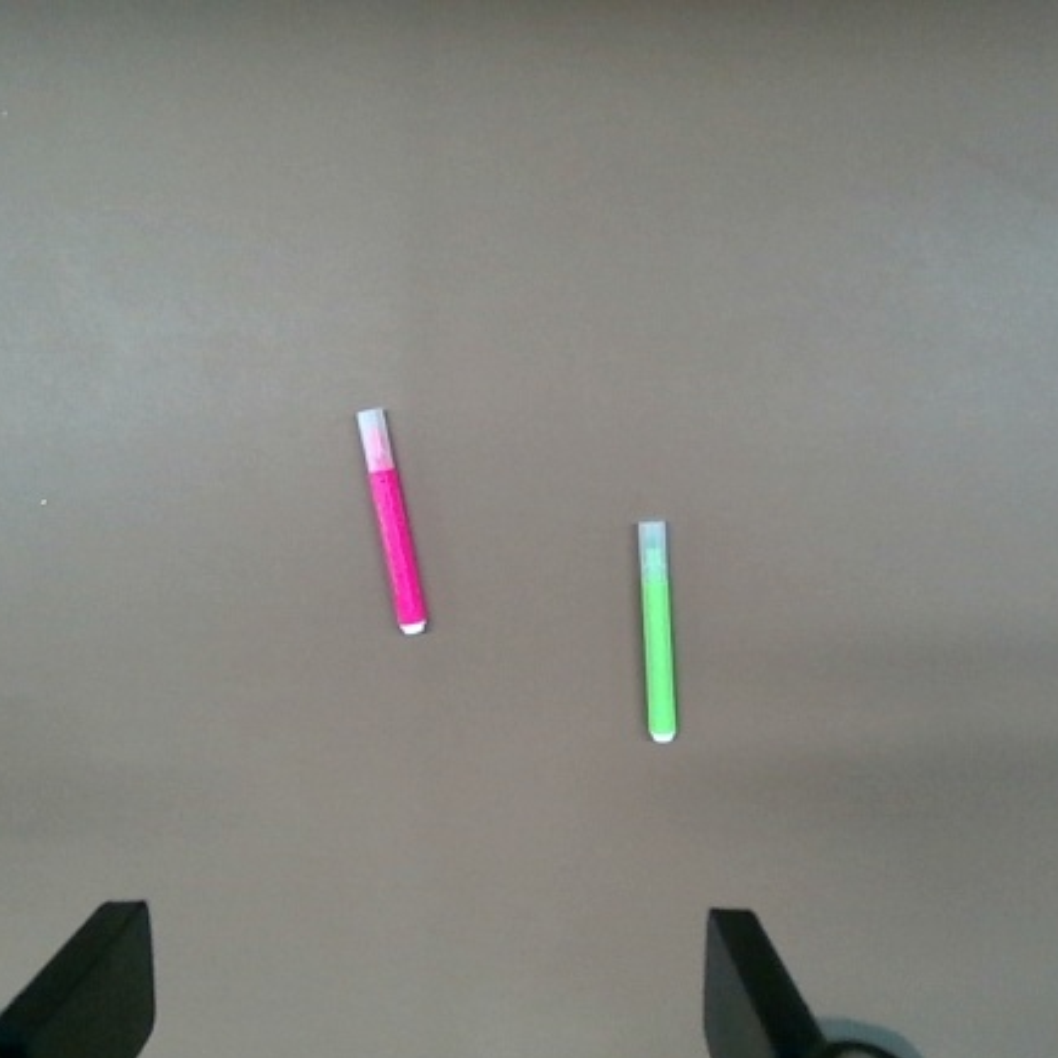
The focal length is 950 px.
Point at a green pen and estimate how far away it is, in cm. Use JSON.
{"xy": [654, 530], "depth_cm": 55.5}
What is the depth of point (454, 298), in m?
0.54
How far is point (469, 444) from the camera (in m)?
0.56
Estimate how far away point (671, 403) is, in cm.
54.8
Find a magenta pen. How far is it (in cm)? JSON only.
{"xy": [374, 420], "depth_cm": 55.0}
